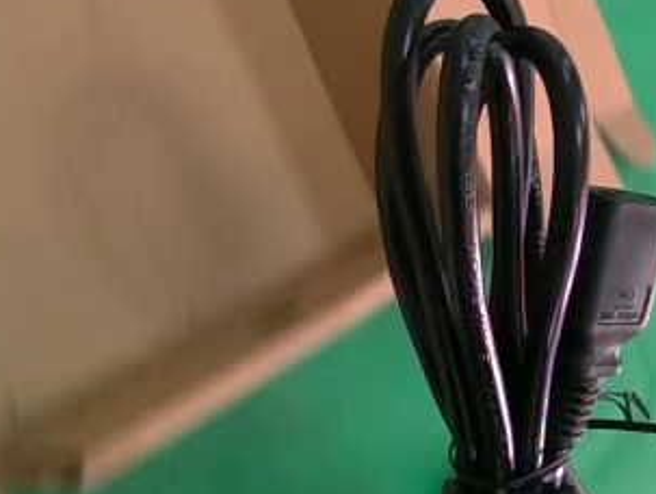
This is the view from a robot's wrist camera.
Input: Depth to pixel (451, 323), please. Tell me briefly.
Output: By my estimate, pixel (451, 323) is 132 millimeters from the camera.
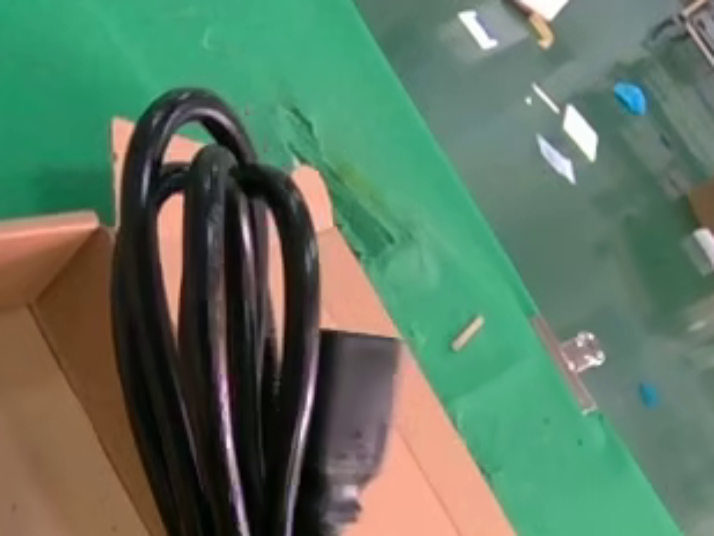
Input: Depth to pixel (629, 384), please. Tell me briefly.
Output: By my estimate, pixel (629, 384) is 2802 millimeters from the camera.
